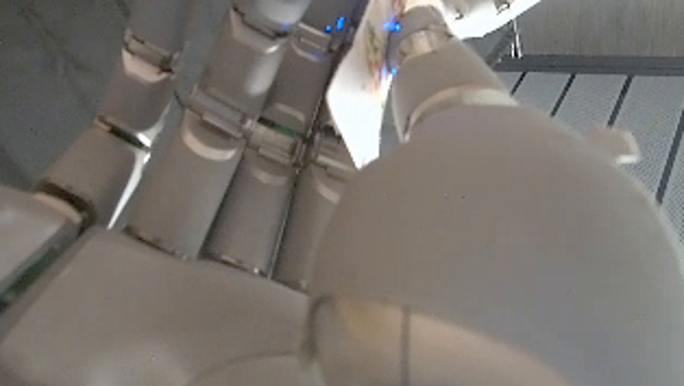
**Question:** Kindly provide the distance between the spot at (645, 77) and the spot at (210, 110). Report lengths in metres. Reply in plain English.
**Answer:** They're about 2.76 metres apart.

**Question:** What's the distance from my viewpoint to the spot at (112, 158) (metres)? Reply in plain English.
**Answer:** 0.10 metres, roughly.

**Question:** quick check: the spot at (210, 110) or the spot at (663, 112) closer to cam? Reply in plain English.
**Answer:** That's the spot at (210, 110).

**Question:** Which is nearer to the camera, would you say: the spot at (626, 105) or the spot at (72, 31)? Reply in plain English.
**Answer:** The spot at (72, 31) is in front.

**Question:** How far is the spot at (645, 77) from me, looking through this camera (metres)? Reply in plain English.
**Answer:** Roughly 2.43 metres.

